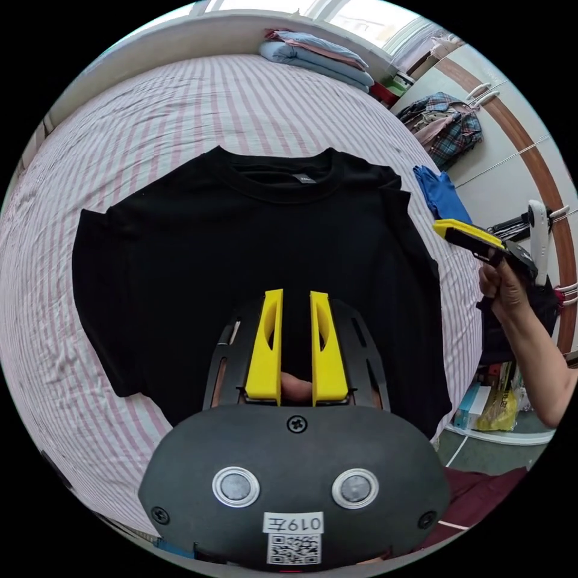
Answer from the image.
Q1. Depth of the point at (164, 244) from the viewer?
A1. approximately 187 millimetres

Q2. Could you estimate how far the point at (336, 264) is from the camera?
A2. approximately 261 millimetres

Q3. Give an estimate of the distance between the point at (158, 204) and the point at (336, 264).
A3. approximately 291 millimetres

Q4. The point at (251, 238) or the point at (202, 314): which one is nearer the camera?
A4. the point at (202, 314)

Q5. Now find how far the point at (251, 238) is from the point at (202, 314).
A5. approximately 121 millimetres

